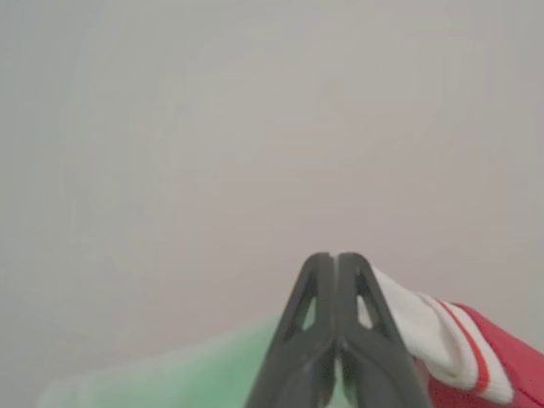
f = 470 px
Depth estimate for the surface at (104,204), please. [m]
0.265
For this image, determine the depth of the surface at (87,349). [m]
0.276
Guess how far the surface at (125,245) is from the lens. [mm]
270
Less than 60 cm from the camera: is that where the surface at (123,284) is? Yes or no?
yes
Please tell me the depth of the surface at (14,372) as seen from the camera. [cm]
26.8
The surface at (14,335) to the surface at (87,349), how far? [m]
0.036
